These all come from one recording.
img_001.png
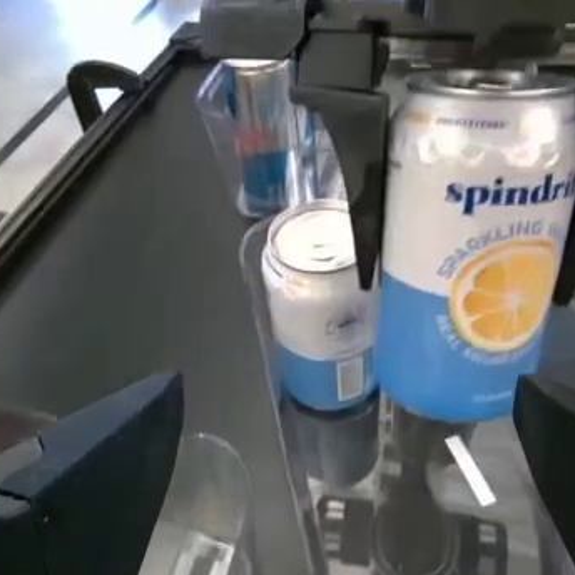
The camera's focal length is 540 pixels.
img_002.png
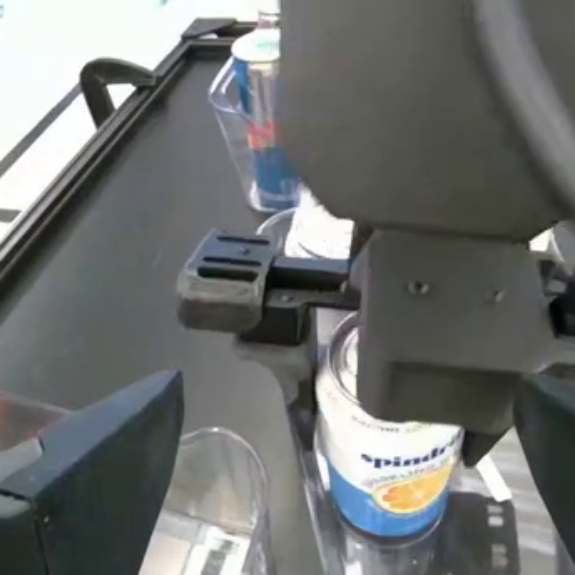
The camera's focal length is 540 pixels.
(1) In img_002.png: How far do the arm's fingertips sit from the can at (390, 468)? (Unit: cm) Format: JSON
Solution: {"answer_cm": 10.8}
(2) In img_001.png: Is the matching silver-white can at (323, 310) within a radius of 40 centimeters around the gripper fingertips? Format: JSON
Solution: {"answer": true}
